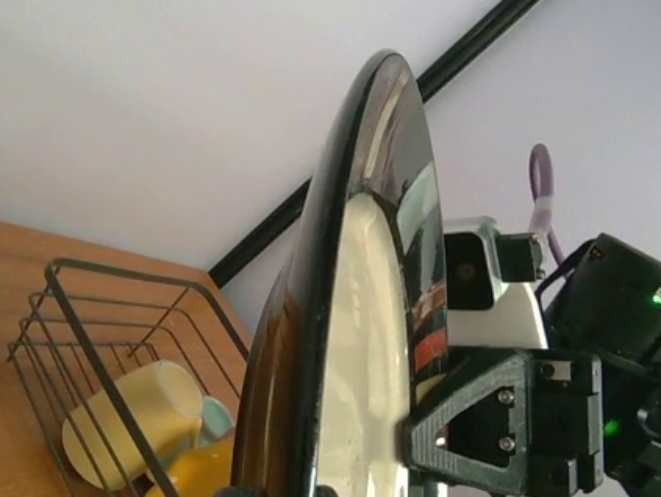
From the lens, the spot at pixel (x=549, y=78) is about 97.2 centimetres away.
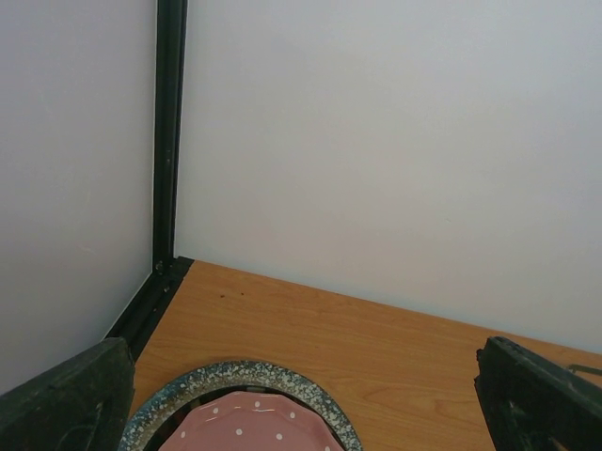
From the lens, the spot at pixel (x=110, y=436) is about 8.4 centimetres away.
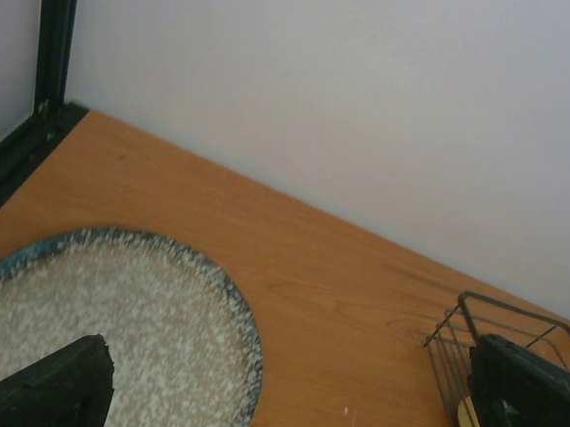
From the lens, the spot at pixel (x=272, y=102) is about 56.6 centimetres away.
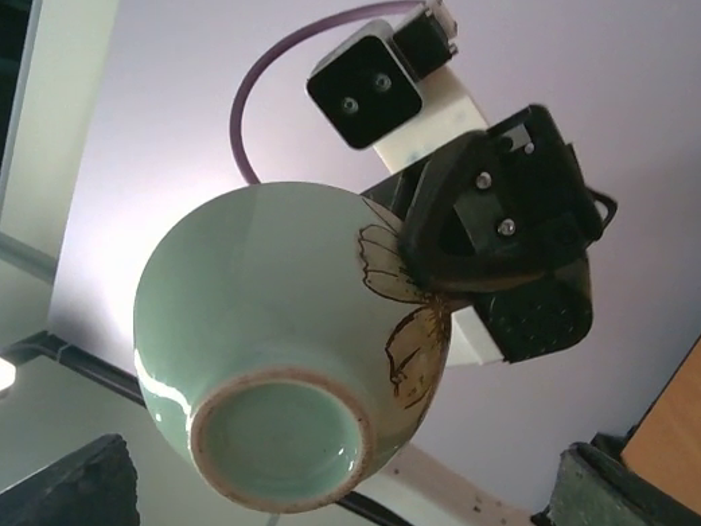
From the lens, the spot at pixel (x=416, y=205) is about 18.8 centimetres away.
